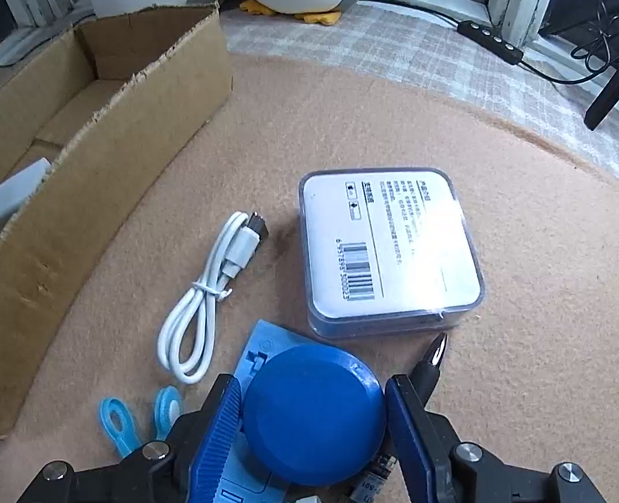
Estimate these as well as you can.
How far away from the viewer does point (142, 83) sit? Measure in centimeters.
13.7 cm, roughly.
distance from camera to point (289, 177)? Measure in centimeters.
18.6 cm, roughly.
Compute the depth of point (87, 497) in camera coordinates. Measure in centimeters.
It's roughly 5.6 cm from the lens.
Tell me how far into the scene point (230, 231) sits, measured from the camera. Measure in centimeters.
It's about 14.4 cm away.
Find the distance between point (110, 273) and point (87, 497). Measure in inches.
I get 5.0 in.
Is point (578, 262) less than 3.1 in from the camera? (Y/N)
N
